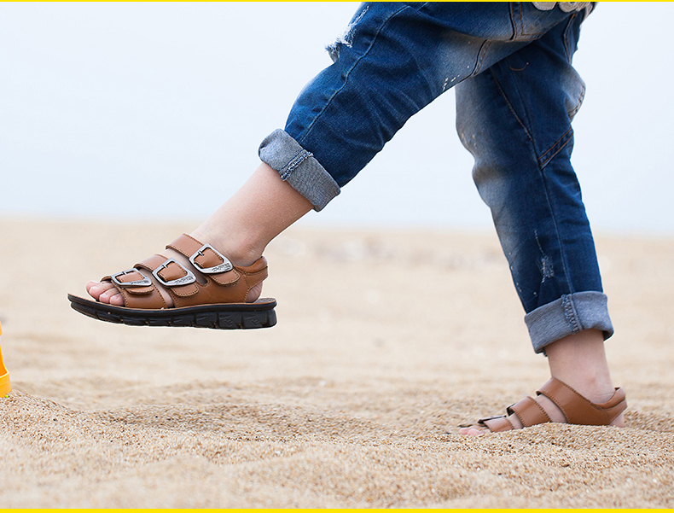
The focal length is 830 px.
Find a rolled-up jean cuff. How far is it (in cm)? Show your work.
Position in the image: (568, 317)
Edge pixels: (529, 329), (607, 307)
Span in pixels = √((607 − 529)² + (329 − 307)²) = 81 px
Actual span ≈ 8.1 cm
Depth = focal length × actual span / span in pixels = 830 × 8.1 / 81 = 83.0 cm
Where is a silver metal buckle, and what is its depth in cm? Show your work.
Position in the image: (214, 268)
Edge pixels: (192, 255), (231, 268)
Span in pixels = √((231 − 192)² + (268 − 255)²) = 41 px
Actual span ≈ 3.8 cm
Depth = focal length × actual span / span in pixels = 830 × 3.8 / 41 = 76.9 cm
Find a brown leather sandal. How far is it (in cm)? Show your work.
Position in the image: (188, 292)
Edge pixels: (68, 295), (273, 299)
Span in pixels = √((273 − 68)² + (299 − 295)²) = 205 px
Actual span ≈ 18.6 cm
Depth = focal length × actual span / span in pixels = 830 × 18.6 / 205 = 75.3 cm
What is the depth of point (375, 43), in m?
0.73
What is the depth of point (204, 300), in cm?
76.4
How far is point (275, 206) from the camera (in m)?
0.75
